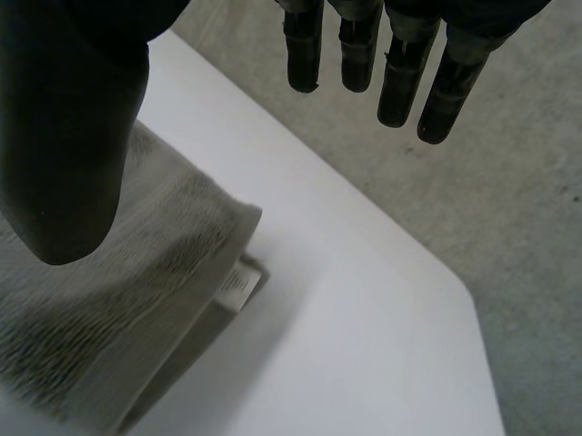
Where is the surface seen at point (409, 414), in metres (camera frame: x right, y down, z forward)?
(0.097, 0.160, 0.284)

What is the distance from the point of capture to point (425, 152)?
0.581 metres

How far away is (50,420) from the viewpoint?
0.487 feet

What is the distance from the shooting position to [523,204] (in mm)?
557

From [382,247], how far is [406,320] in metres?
0.134

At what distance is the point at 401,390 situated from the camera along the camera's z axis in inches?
11.80

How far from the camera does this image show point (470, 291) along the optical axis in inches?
24.76

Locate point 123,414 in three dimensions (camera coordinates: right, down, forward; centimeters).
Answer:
(-7.6, 9.2, 16.3)

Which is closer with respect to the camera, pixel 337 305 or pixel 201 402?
pixel 201 402

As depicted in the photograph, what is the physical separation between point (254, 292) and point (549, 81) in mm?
512

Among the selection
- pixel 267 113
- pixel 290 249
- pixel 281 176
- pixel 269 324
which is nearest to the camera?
pixel 269 324

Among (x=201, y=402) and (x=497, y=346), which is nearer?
(x=201, y=402)

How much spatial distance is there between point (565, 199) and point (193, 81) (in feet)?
1.932

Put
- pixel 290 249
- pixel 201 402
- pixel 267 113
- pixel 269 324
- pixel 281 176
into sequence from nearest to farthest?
pixel 201 402
pixel 269 324
pixel 290 249
pixel 281 176
pixel 267 113

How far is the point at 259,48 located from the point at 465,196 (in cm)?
42.6

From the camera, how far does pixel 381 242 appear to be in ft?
1.699

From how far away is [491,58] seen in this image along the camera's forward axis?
0.508 meters

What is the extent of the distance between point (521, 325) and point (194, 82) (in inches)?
26.78

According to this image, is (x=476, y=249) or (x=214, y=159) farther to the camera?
(x=476, y=249)

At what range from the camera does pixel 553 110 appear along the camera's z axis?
0.505 metres

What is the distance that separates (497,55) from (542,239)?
0.292 meters

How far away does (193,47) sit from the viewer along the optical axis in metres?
0.652

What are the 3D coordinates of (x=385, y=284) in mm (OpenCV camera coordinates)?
(115, 82, 422)
